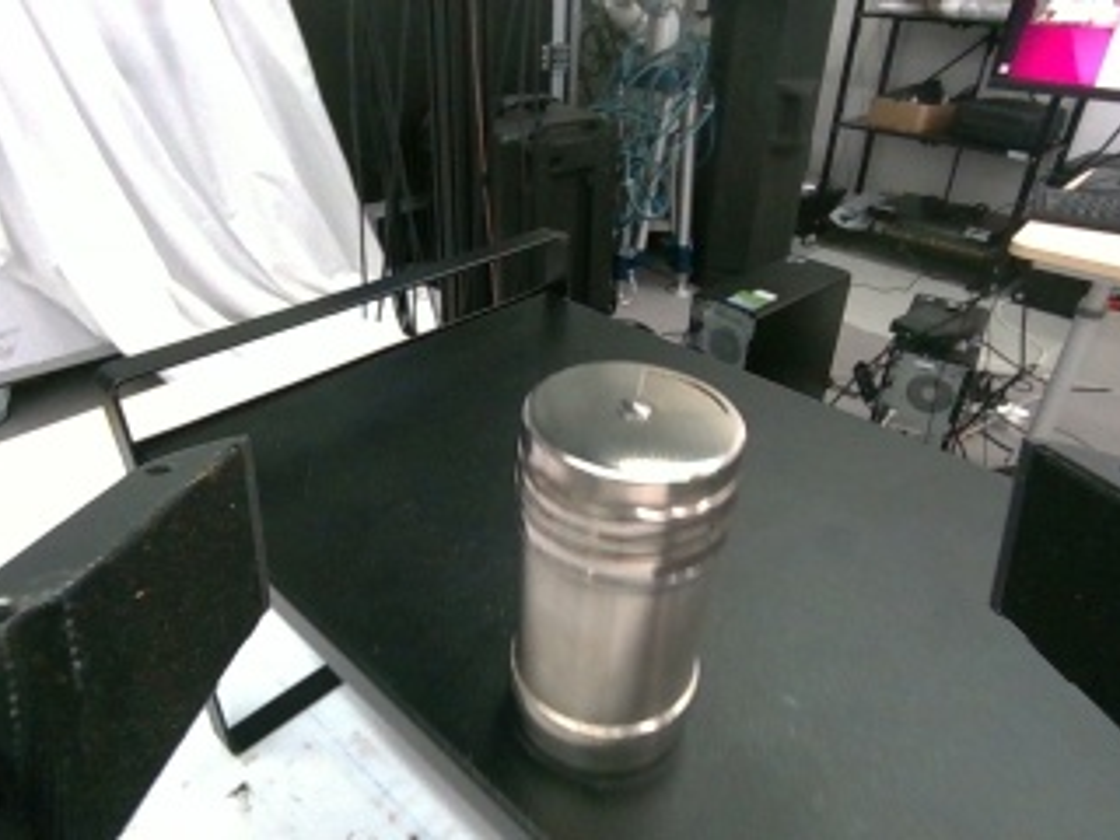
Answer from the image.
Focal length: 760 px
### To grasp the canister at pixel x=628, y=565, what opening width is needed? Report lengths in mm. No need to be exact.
around 34 mm

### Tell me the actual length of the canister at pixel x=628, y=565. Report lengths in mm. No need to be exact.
around 87 mm

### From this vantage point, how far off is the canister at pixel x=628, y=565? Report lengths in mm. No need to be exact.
around 132 mm

